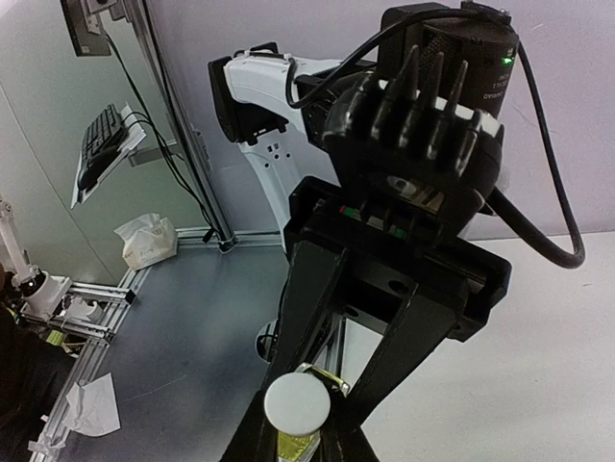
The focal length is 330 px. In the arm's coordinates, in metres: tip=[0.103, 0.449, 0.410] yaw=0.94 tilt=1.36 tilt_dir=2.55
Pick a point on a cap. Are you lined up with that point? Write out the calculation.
Cap: pixel (298, 402)
Spot straight below the gripper: below the image
Offset right in the image ≈ -0.001 m
Offset up in the image ≈ -0.006 m (measured in the arm's xy plane; from this camera angle, the point appears above the landing spot)
Image right, in the arm's axes = (cos(yaw), sin(yaw)) = (cos(0.94), sin(0.94)) = (0.590, 0.808)
Image up, in the arm's axes = (-sin(yaw), cos(yaw)) = (-0.808, 0.590)
Move = offset right * image right + offset up * image up = -0.001 * (0.590, 0.808) + (-0.006) * (-0.808, 0.590) = (0.004, -0.004) m
New position = tip + move = (0.103, 0.449) + (0.004, -0.004) = (0.107, 0.445) m
Distance to move = sqrt(0.004^2 + (-0.004)^2) = 0.006 m
Lined up (within 0.02 m)? 0.006 < 0.02, so yes
